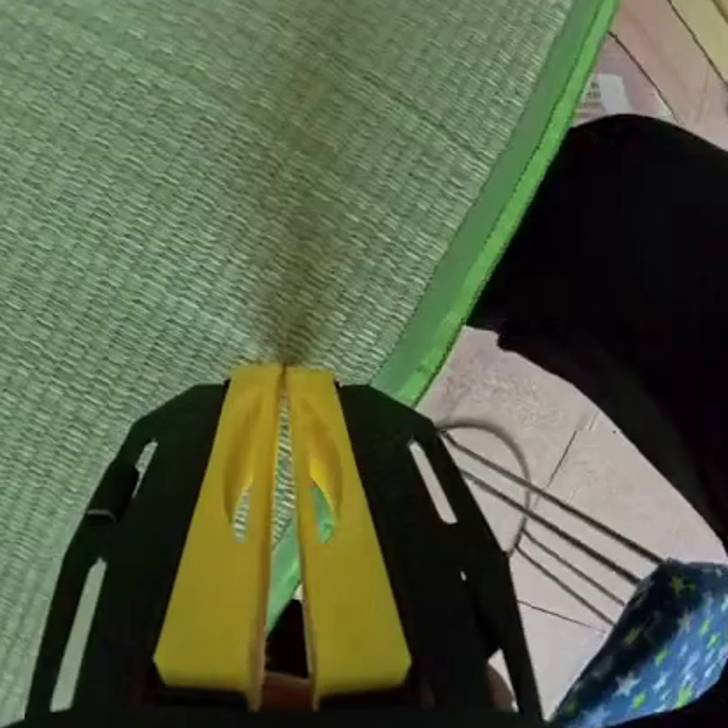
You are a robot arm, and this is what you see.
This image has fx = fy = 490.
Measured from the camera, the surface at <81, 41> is thirteen centimetres away.
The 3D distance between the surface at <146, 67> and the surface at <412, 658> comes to eighteen centimetres.
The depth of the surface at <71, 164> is thirteen centimetres.
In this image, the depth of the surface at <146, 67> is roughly fourteen centimetres.
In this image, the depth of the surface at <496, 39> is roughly seventeen centimetres.
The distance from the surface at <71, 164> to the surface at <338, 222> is nine centimetres.
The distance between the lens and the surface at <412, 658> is six centimetres.
